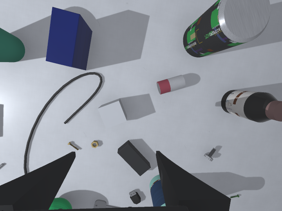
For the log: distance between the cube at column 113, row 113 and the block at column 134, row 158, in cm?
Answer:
10.7 cm
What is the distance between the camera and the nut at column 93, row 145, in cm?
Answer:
30.4 cm
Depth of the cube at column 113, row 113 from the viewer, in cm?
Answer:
25.9 cm
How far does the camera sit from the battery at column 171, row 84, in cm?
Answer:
27.4 cm
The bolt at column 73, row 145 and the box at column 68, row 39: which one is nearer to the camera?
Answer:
the box
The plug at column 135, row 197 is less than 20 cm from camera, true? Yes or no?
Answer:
no
